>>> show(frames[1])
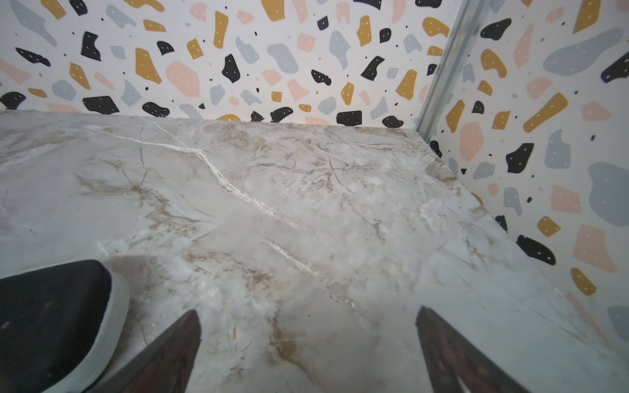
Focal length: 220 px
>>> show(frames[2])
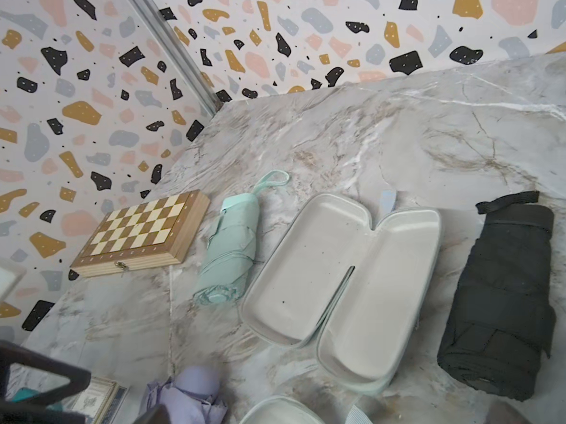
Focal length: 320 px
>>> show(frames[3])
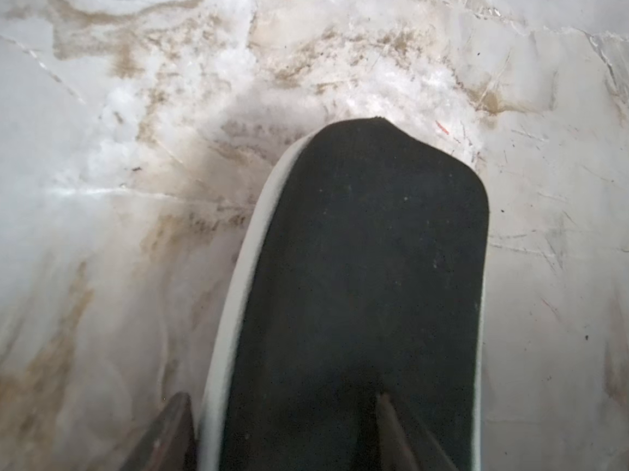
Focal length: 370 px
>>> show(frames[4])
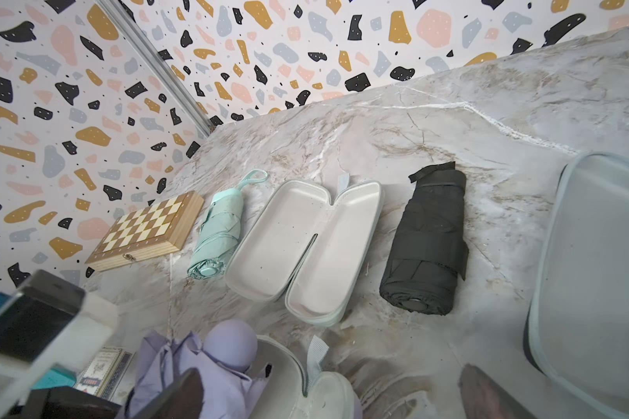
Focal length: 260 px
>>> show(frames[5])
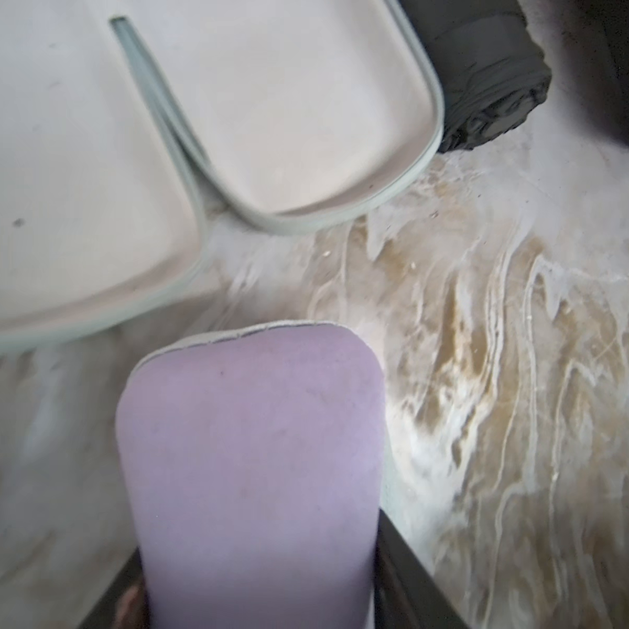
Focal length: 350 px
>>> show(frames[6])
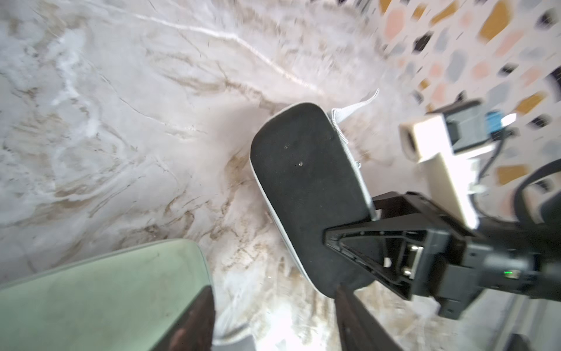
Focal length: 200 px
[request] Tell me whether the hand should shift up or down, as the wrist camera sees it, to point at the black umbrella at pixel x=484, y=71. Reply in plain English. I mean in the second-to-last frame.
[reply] The answer is up.
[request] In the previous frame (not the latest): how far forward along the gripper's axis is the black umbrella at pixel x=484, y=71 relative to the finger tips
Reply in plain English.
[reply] Approx. 10 cm.
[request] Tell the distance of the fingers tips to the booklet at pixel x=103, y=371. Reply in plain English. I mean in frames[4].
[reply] That's about 40 cm.
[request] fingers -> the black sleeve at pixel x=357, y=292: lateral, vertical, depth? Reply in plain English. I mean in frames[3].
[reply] Shift 2 cm right, 2 cm up and 2 cm forward.
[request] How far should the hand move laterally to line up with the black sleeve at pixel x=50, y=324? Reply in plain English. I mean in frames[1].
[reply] 16 cm left, roughly.
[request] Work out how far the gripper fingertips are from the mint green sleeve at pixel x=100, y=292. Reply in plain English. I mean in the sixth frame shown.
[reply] Around 13 cm to the mint green sleeve at pixel x=100, y=292.
